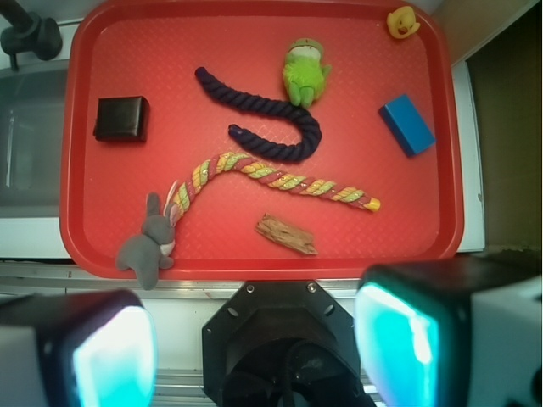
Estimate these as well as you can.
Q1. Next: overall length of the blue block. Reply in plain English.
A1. I'd say 0.06 metres.

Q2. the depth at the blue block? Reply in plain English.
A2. Depth: 0.28 metres.

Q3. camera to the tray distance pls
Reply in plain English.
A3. About 0.29 metres from the camera.

